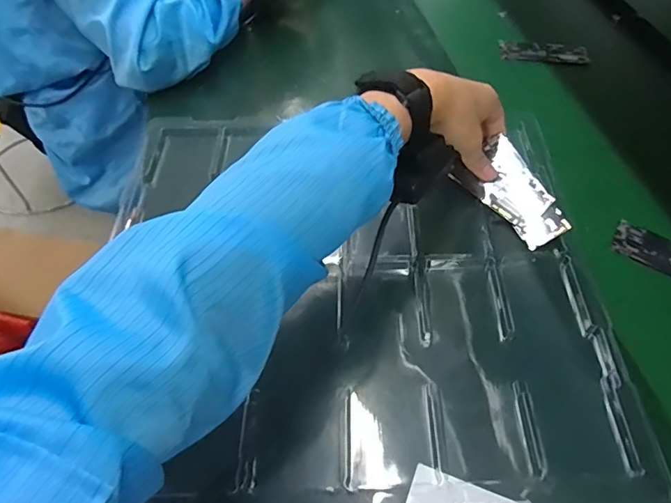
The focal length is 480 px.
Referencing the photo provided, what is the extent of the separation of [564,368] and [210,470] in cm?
28.4

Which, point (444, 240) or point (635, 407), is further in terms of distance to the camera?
point (444, 240)

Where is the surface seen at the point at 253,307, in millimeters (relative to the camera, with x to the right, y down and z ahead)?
(-45, 31, 272)

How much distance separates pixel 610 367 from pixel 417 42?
494 millimetres

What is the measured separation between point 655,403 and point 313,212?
0.29 meters

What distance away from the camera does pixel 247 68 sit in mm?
680

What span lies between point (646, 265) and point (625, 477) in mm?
207

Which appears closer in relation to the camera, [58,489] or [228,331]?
[58,489]

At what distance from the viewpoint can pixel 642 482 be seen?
312mm

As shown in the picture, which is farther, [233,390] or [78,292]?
[233,390]

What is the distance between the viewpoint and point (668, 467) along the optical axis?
0.31 m

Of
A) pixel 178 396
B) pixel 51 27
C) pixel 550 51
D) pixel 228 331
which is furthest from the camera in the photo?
pixel 51 27

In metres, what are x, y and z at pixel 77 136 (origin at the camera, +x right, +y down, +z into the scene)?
(-0.422, -0.190, 0.831)

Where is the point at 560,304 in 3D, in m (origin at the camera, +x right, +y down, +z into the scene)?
(0.199, 0.047, 0.407)

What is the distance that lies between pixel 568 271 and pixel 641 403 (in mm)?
122

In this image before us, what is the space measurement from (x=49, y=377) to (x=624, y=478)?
35.2 centimetres

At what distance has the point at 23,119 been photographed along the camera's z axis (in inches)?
31.92

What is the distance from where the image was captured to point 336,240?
326 millimetres

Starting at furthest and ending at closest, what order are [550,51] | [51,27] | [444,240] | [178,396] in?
[51,27] → [550,51] → [444,240] → [178,396]

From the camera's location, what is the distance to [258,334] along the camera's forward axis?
280mm

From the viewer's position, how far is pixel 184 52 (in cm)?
59.9

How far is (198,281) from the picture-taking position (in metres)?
0.25

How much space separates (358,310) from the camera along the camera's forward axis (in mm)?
447
